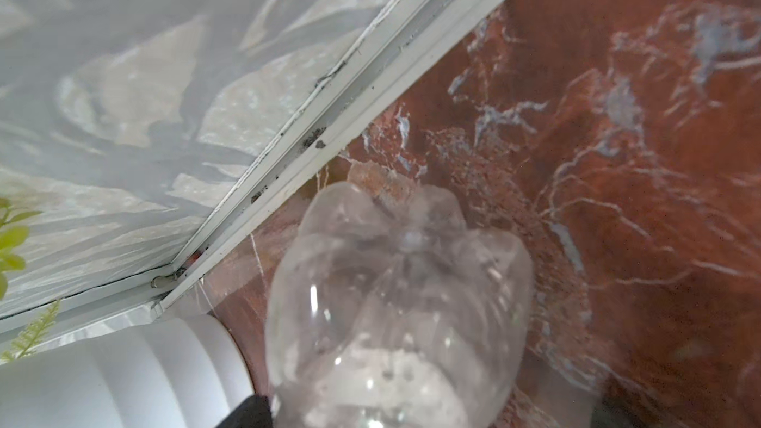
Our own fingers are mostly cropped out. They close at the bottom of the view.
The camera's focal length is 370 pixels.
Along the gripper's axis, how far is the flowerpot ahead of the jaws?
Approximately 5.2 centimetres.

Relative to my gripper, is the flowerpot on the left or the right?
Left.

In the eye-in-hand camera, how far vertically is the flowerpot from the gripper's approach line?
Down by 8.2 centimetres.

